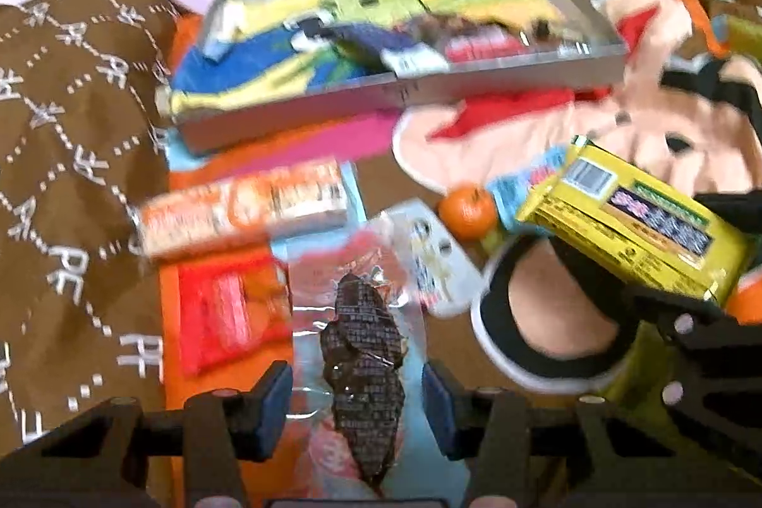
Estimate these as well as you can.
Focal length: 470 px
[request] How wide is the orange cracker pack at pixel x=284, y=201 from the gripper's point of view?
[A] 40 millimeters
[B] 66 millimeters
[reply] [A]
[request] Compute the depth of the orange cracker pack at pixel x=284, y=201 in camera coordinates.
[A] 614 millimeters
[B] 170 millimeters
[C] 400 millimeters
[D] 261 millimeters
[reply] [D]
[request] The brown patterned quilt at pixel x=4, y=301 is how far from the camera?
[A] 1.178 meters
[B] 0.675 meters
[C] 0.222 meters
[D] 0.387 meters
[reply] [C]
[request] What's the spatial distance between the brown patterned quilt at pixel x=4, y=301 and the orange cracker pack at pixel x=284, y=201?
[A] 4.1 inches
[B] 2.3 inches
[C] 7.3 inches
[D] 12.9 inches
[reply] [C]
